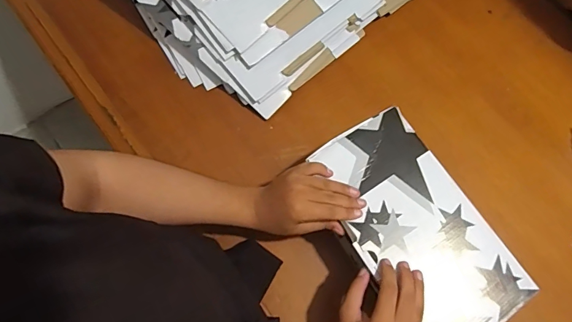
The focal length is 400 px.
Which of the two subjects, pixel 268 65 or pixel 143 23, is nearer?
pixel 268 65

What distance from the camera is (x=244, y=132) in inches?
24.10

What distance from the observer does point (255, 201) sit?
0.497 meters

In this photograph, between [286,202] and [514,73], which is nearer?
[286,202]

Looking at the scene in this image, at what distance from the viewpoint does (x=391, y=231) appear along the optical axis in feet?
1.579

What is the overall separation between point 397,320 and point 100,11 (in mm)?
638

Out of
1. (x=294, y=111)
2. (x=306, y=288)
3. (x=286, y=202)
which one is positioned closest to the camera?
(x=286, y=202)

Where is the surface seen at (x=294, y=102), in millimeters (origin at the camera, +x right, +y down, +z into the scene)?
(16, -93, 630)

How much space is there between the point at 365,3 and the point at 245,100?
0.829 ft

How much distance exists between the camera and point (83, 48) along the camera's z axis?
66.5 centimetres

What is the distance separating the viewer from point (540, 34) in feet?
2.258

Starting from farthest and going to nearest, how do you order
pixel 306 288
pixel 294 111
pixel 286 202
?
1. pixel 294 111
2. pixel 306 288
3. pixel 286 202

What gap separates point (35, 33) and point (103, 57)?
12.3cm

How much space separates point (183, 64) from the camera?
64.4 centimetres

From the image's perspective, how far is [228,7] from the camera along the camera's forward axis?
1.896 ft

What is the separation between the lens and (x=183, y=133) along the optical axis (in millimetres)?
614

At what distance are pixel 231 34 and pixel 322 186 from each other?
0.862 feet

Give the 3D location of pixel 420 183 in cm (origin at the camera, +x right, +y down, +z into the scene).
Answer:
(16.9, 2.7, 49.6)

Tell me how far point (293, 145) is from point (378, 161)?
15.4 cm

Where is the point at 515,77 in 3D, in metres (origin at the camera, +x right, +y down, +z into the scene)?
(0.403, -0.146, 0.664)

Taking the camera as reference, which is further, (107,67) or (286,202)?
(107,67)

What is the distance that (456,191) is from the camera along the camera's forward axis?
495 mm

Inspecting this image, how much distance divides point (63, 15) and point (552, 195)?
83.5cm
